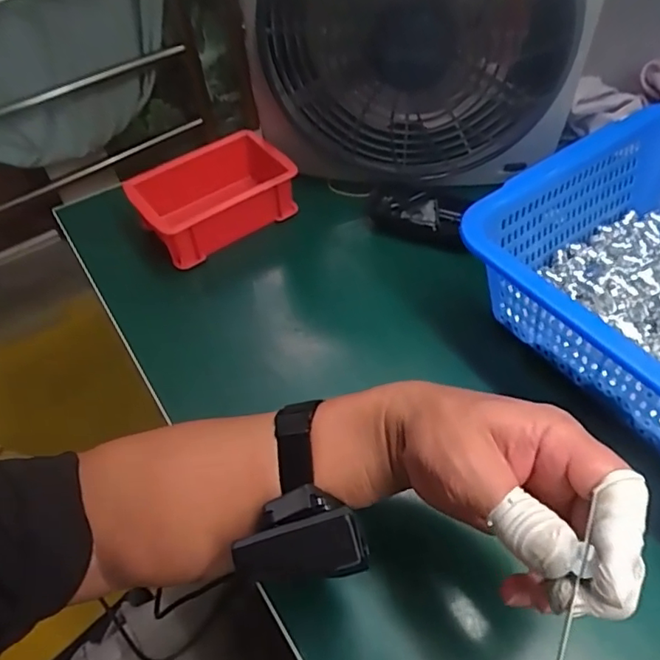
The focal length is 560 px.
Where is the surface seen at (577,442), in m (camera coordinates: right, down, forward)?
(0.113, 0.051, 0.256)

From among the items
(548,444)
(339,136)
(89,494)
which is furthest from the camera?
(339,136)

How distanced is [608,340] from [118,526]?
31.7cm

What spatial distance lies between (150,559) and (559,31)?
0.486 metres

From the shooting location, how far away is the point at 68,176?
1.516 metres

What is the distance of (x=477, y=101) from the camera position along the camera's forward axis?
52.2 cm

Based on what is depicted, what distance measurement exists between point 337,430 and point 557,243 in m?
0.290

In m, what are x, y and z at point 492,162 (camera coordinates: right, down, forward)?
(0.161, -0.166, 0.558)

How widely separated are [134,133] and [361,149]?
4.061ft

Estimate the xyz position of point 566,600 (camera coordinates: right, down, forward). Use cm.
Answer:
(9.7, 11.1, 23.1)

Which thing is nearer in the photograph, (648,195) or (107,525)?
(107,525)

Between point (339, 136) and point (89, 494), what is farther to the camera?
point (339, 136)

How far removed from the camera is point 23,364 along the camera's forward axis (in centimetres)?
151.7

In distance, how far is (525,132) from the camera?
0.524 m

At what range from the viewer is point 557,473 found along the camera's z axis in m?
0.260

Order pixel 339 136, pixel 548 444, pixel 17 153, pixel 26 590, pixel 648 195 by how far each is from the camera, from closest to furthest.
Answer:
1. pixel 548 444
2. pixel 26 590
3. pixel 648 195
4. pixel 339 136
5. pixel 17 153

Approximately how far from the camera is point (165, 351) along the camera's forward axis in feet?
2.026

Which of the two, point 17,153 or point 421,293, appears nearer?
point 421,293

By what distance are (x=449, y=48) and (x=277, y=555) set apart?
42.5cm

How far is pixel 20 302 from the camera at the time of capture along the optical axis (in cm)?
156.2

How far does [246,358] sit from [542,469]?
1.317 ft

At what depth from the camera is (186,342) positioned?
605mm

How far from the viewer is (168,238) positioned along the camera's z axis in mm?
518
